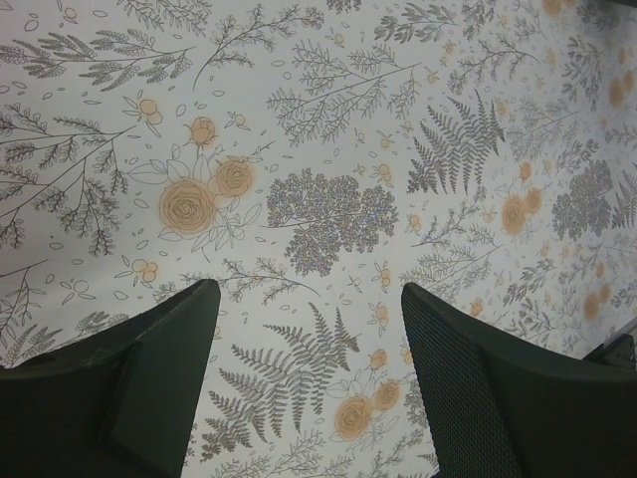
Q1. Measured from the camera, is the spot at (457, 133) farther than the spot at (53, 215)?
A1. Yep

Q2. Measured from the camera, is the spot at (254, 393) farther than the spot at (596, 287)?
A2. Nope

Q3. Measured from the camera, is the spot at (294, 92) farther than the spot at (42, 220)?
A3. Yep

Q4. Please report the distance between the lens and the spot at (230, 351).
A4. About 29.7cm

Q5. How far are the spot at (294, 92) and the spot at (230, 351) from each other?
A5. About 20.8cm

